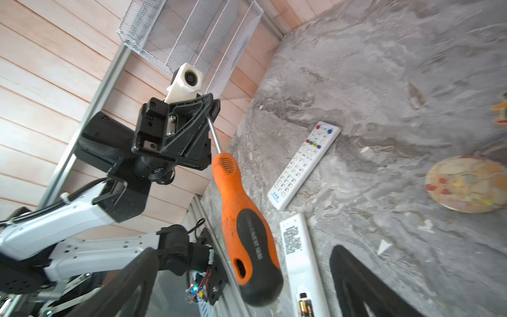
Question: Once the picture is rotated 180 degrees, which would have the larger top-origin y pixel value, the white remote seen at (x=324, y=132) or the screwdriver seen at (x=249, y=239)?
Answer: The white remote.

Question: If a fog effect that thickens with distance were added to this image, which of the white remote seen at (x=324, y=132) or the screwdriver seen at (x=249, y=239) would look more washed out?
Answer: The white remote.

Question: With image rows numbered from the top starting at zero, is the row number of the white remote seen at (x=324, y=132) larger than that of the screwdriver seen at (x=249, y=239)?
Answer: No.

